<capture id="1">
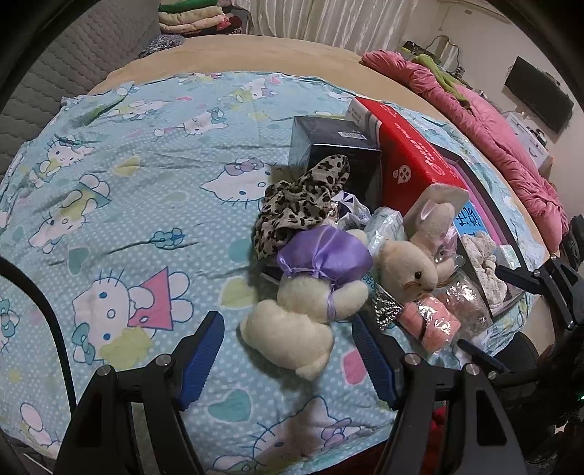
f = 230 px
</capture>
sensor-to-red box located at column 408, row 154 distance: 6 inches.
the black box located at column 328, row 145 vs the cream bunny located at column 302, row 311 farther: The black box.
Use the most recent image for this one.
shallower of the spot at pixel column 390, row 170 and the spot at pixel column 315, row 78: The spot at pixel column 390, row 170.
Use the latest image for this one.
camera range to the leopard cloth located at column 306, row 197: 6 inches.
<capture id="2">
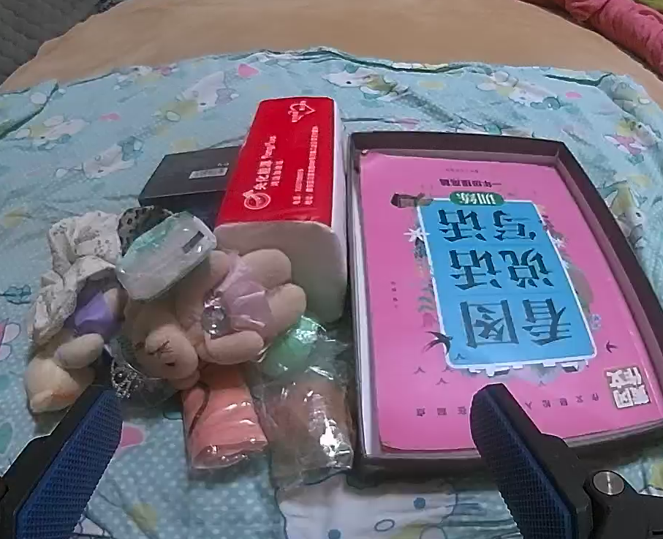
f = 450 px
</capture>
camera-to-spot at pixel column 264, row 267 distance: 10 inches.
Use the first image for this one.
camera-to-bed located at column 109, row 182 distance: 7 inches.
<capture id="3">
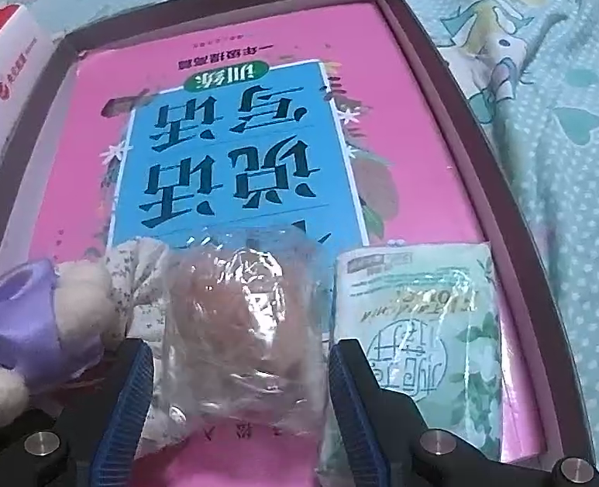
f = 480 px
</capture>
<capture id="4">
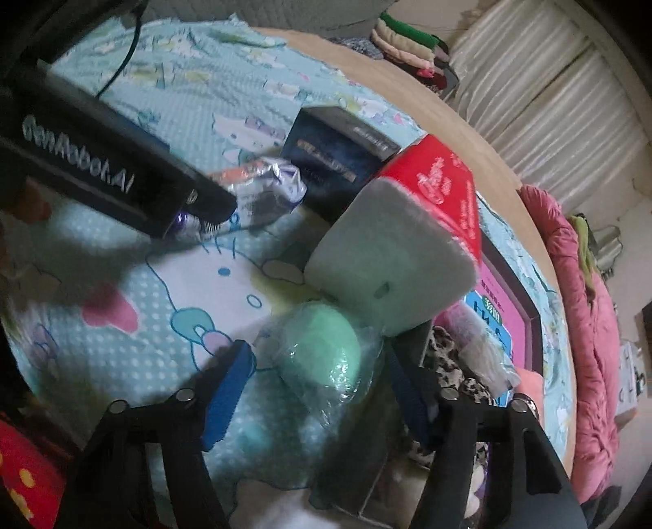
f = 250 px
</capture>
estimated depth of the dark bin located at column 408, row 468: 3 inches.
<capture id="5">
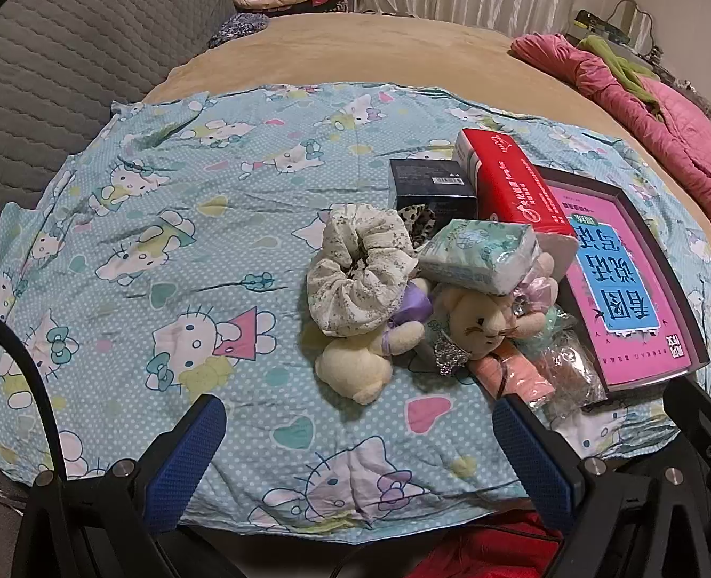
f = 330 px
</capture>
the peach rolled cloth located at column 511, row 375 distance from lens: 9 inches.
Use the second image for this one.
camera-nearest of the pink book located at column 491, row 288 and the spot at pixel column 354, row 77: The pink book located at column 491, row 288.
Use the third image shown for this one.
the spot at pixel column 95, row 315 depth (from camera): 5 inches.
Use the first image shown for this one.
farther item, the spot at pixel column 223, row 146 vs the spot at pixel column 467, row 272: The spot at pixel column 223, row 146.
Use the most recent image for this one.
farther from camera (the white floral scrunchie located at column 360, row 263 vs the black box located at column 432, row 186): The black box.
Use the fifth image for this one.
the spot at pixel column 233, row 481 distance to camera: 8 inches.
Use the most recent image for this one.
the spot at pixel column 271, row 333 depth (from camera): 10 inches.
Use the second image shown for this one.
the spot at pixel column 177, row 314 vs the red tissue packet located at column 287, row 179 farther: The red tissue packet located at column 287, row 179.
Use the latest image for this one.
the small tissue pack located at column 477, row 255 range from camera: 8 inches.
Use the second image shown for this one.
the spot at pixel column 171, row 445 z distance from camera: 10 inches.
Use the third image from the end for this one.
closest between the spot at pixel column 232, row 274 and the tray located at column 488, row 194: The spot at pixel column 232, row 274.
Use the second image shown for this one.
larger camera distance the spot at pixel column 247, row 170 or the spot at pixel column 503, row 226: The spot at pixel column 503, row 226.
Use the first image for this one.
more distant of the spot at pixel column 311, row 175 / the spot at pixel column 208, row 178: The spot at pixel column 208, row 178.
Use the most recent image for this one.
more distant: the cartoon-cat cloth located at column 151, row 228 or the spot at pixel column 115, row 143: The spot at pixel column 115, row 143.
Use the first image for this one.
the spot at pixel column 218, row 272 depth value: 6 inches.
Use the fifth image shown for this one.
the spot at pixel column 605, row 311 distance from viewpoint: 11 inches.
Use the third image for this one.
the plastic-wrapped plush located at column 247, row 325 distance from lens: 5 inches.
